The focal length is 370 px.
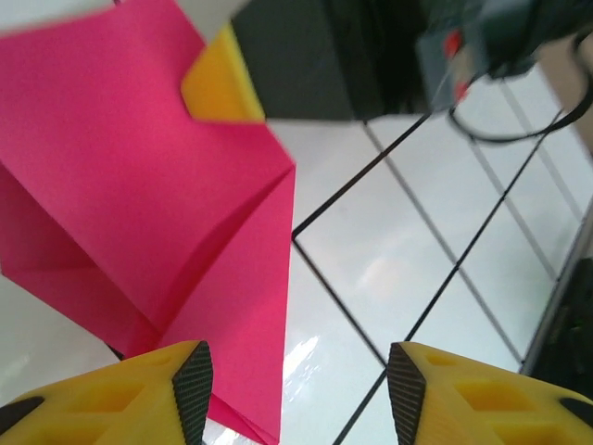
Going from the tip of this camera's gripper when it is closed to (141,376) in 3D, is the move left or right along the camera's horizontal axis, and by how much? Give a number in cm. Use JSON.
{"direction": "left", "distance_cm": 3.2}

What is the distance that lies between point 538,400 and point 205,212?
0.399 ft

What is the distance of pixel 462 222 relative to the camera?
287 mm

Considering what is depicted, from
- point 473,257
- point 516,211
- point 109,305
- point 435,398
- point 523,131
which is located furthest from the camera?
point 523,131

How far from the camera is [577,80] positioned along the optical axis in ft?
1.522

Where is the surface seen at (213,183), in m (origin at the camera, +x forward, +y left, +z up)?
(0.152, 0.034, 0.017)

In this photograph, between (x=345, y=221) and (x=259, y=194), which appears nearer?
(x=259, y=194)

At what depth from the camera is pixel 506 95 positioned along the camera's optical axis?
0.366 m

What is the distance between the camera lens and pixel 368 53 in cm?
12.5

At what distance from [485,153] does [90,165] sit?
31.5 centimetres

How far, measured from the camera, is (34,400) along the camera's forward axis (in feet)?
0.207

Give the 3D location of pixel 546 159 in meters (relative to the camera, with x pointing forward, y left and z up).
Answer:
(0.379, -0.263, 0.068)

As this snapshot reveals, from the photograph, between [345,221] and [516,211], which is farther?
[516,211]

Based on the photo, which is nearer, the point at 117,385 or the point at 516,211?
the point at 117,385

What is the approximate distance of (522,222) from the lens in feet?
1.087

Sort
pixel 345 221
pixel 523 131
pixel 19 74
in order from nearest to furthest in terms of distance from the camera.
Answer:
1. pixel 19 74
2. pixel 345 221
3. pixel 523 131

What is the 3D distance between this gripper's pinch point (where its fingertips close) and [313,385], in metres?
0.114

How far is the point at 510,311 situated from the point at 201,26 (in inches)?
12.00

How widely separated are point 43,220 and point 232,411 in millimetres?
109

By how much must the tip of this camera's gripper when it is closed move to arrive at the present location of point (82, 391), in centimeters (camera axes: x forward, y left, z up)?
(-2.8, 4.0, 0.4)

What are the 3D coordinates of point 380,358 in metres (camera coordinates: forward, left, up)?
(0.220, -0.052, -0.081)

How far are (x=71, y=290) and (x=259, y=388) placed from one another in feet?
0.293

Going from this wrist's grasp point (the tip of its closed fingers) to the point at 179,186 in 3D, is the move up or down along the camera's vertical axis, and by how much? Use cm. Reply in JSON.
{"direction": "up", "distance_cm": 4.9}

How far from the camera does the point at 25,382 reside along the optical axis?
0.137 metres

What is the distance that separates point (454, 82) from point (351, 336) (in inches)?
5.88

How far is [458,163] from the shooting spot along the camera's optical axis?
30.1 cm

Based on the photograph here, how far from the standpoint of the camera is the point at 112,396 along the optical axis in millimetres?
71
